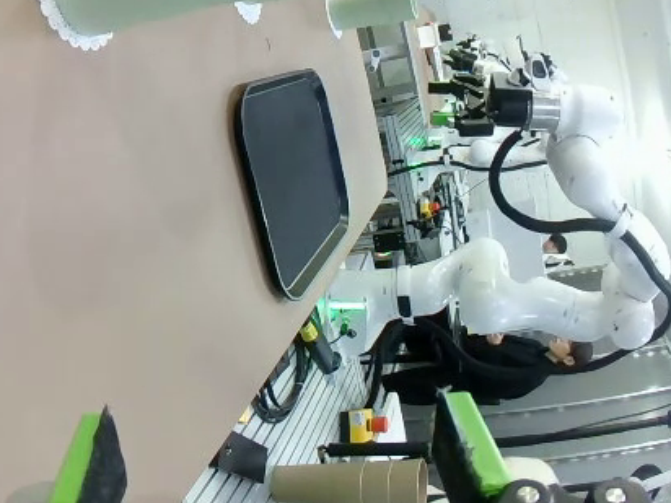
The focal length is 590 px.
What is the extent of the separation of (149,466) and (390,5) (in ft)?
2.906

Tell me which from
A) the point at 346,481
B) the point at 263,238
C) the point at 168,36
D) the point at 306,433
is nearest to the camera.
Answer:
the point at 168,36

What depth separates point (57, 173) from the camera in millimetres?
358

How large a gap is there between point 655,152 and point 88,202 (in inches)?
205.78

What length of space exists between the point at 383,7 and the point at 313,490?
2.788 feet

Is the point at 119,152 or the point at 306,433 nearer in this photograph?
the point at 119,152

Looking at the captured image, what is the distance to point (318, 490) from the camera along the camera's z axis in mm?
907

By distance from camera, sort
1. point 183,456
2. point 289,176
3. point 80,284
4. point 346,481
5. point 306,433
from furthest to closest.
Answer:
1. point 306,433
2. point 346,481
3. point 289,176
4. point 183,456
5. point 80,284

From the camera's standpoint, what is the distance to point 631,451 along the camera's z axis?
3601 mm

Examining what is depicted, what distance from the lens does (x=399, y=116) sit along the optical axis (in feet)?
9.673

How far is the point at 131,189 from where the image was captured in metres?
0.436

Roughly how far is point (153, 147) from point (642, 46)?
501.7cm

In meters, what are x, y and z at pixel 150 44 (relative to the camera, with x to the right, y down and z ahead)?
(-0.160, -0.180, 0.476)

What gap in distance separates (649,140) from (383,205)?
10.532 ft

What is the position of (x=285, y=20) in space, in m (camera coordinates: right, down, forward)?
(-0.069, -0.336, 0.814)

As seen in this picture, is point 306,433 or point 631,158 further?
point 631,158

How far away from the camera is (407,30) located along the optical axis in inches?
96.33

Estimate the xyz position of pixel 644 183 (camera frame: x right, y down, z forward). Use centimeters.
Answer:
(289.2, -59.3, 499.2)

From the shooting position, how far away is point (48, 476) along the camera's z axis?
1.042ft

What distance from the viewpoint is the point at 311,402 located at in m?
1.153

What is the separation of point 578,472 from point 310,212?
3.632 m

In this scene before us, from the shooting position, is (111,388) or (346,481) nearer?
(111,388)

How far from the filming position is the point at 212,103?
575 mm
